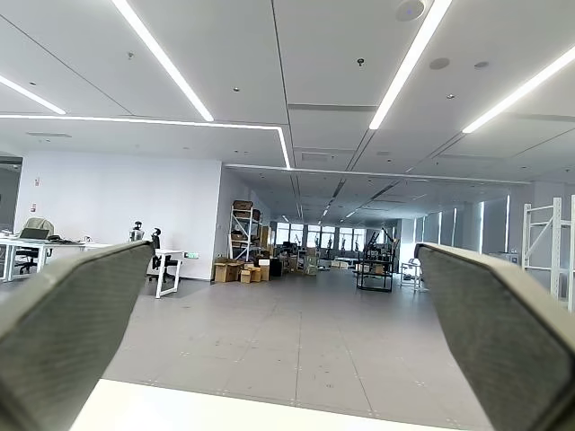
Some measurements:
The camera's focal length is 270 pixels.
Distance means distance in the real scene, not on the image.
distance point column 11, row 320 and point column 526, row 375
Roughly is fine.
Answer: approx. 10 centimeters
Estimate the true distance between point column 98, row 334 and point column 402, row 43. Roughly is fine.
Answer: approx. 242 centimeters
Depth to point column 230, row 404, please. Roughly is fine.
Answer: approx. 44 centimeters
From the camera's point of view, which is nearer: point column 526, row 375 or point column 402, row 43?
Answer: point column 526, row 375
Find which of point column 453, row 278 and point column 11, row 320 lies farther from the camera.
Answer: point column 453, row 278
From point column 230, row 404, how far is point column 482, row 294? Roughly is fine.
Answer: approx. 48 centimeters
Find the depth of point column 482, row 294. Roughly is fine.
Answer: approx. 6 centimeters
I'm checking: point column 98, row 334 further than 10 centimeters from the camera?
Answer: no
